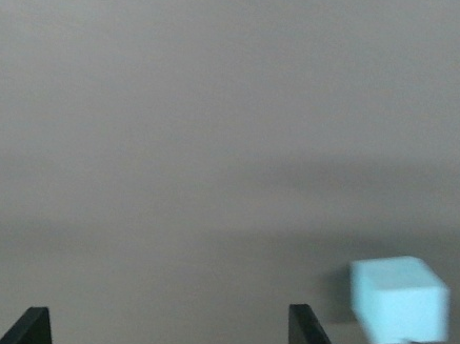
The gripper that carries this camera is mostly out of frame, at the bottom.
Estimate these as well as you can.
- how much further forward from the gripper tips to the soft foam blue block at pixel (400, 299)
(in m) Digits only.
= 0.193
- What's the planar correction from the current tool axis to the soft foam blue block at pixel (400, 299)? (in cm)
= right by 19.2, down by 6.3
